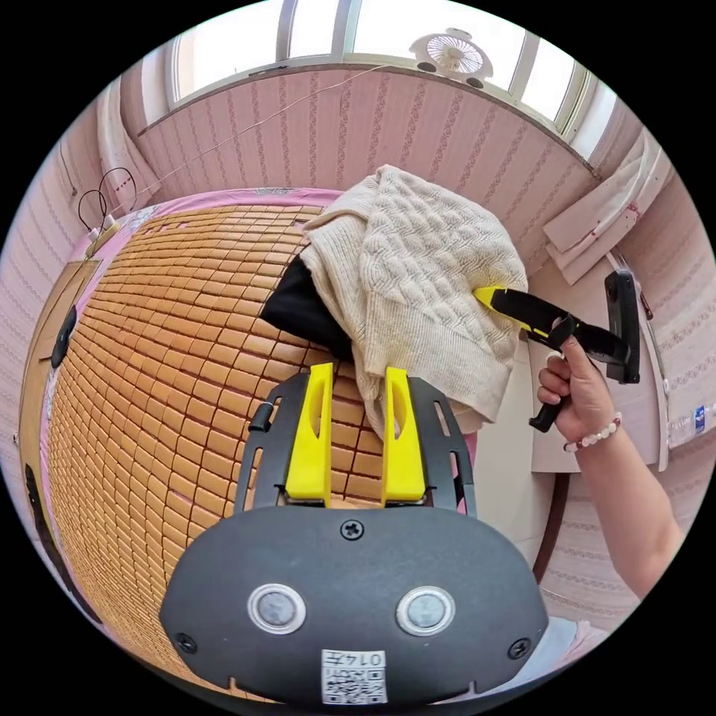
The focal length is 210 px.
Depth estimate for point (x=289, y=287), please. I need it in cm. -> about 19.8 cm
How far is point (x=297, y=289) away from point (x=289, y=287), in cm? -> about 0.9 cm
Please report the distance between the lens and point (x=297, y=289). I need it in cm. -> about 19.9 cm
